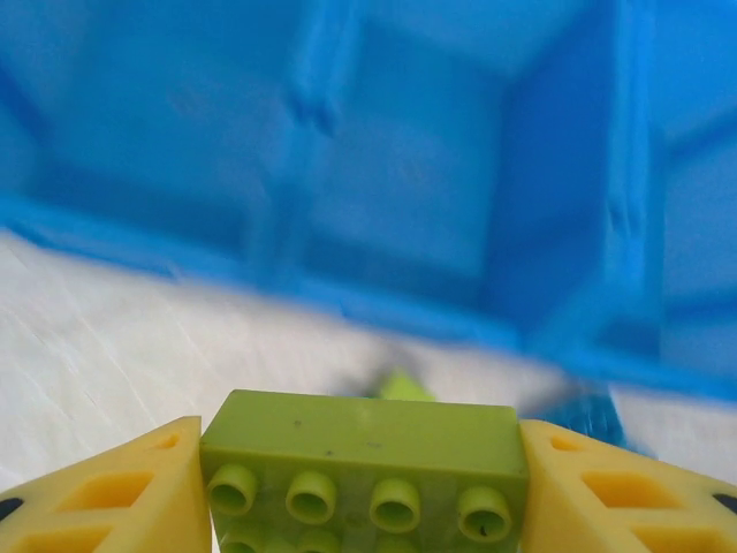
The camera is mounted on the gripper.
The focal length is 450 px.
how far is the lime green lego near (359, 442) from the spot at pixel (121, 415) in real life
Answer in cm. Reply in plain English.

I'd say 20.6 centimeters.

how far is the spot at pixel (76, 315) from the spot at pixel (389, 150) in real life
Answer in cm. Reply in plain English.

I'd say 21.6 centimeters.

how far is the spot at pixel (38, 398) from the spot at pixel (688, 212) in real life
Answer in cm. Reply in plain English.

I'd say 44.6 centimeters.

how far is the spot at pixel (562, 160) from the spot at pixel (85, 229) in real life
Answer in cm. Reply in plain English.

I'd say 24.8 centimeters.

